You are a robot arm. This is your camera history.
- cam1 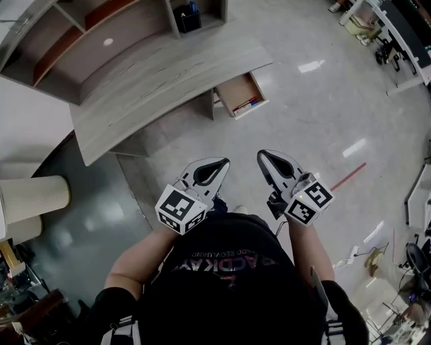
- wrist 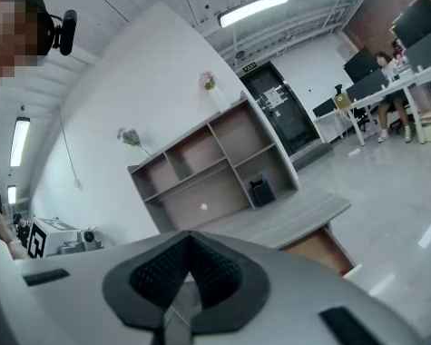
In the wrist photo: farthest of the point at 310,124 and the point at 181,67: point at 310,124
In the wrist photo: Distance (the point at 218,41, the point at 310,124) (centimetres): 239.8
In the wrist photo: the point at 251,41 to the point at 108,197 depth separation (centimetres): 83.2
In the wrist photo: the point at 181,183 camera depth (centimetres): 76.9
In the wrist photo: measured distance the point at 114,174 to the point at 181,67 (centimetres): 94.2
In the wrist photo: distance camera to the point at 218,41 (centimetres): 155.1
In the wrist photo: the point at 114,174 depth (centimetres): 90.6
